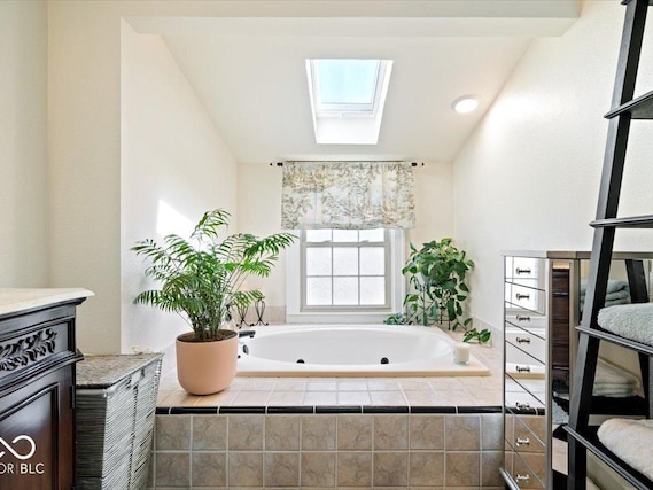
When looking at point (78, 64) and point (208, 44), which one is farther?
point (208, 44)

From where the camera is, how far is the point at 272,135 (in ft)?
9.75

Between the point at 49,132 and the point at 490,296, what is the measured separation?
2.76 meters

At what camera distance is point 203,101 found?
2572 millimetres

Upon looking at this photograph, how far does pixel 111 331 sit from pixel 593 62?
2.39 m

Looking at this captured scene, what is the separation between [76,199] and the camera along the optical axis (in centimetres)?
166

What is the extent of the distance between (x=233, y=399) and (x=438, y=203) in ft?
8.13

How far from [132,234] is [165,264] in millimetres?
244

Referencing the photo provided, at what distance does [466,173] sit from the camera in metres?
3.09

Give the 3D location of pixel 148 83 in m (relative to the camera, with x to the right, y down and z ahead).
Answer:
(-0.90, -0.82, 1.89)

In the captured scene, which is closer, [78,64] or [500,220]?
[78,64]

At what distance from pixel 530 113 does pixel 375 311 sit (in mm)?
2012

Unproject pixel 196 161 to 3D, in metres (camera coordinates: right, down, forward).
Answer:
(-0.87, -0.56, 2.50)

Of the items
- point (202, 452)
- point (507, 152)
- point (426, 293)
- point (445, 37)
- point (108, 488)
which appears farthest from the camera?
point (426, 293)

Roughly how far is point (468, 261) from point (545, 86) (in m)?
1.44

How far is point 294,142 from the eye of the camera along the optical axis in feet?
10.0

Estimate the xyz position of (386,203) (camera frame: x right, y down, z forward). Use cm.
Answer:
(53, -36, 331)

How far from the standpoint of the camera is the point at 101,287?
5.42ft

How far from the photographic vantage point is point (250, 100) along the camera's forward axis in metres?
2.57

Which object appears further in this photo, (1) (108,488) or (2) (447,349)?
(2) (447,349)

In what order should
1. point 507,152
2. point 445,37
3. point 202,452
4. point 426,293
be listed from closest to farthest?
point 202,452 → point 445,37 → point 507,152 → point 426,293

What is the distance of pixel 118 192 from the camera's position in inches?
65.7

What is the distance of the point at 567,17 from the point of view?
5.50ft
